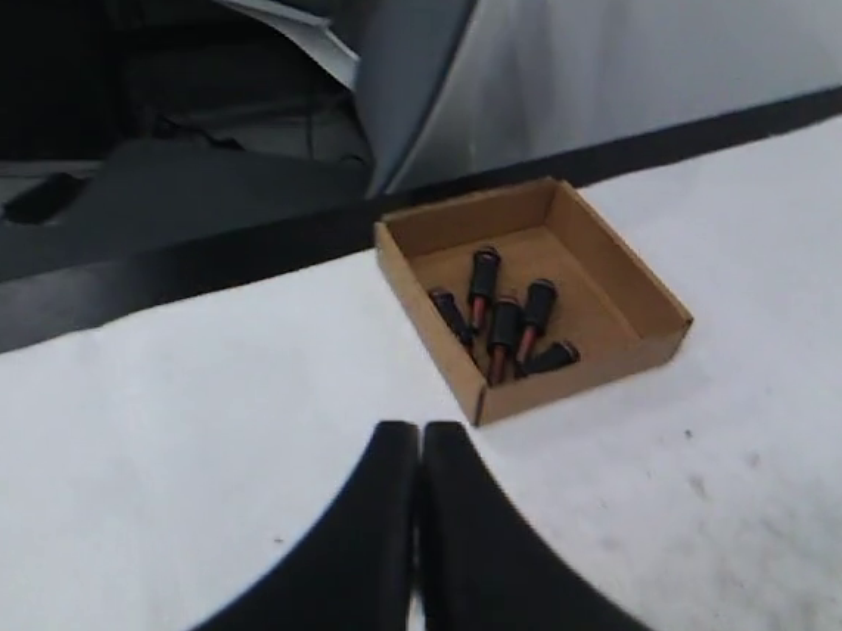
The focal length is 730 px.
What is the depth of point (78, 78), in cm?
130.1
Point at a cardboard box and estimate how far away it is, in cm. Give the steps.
Pixel: (624, 322)
Opposite edges: (416, 326), (632, 253)
Apparent size = sqrt((632 - 416)**2 + (326 - 253)**2) = 228 px
Real size ~ 15.3 cm
Depth = focal length * real size / apparent size = 730 * 15.3 / 228 = 49.0 cm
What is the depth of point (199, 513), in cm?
38.3
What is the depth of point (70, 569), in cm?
35.7
